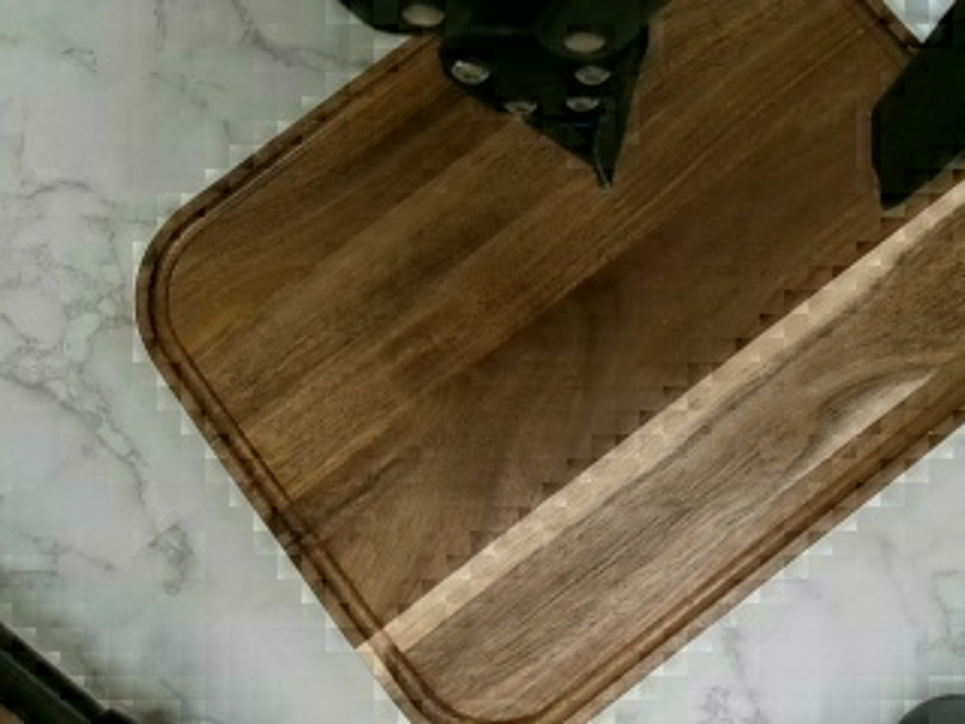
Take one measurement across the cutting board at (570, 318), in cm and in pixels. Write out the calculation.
Real size ≈ 38.1 cm
Edges: (282, 542), (903, 62)
Size in pixels = √((903 - 282)² + (542 - 62)²) = 785 px
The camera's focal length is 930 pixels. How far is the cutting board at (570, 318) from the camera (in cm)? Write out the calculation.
Depth = focal length · real size / size in pixels = 930 · 38.1 / 785 = 45.1 cm
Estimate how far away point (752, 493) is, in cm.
43.7
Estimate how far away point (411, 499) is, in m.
0.439
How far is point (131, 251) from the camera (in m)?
0.471
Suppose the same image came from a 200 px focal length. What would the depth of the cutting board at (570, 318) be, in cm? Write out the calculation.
Depth = focal length · real size / size in pixels = 200 · 38.1 / 785 = 9.7 cm
